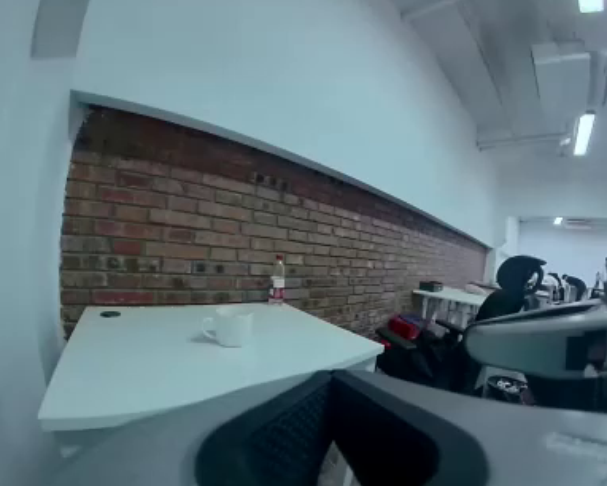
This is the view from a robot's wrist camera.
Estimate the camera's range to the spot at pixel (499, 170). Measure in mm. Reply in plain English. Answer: The depth of the spot at pixel (499, 170) is 3456 millimetres.
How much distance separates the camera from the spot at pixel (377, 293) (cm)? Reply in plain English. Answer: Measured from the camera, the spot at pixel (377, 293) is 161.1 centimetres away.
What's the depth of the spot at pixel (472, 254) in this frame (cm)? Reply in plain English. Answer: Looking through the camera, the spot at pixel (472, 254) is about 301.0 centimetres away.
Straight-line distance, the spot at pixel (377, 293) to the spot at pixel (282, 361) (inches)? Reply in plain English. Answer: The spot at pixel (377, 293) and the spot at pixel (282, 361) sit about 47.9 inches from each other.
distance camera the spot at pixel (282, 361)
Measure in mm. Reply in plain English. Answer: The depth of the spot at pixel (282, 361) is 540 millimetres.
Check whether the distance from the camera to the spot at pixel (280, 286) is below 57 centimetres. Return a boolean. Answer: False
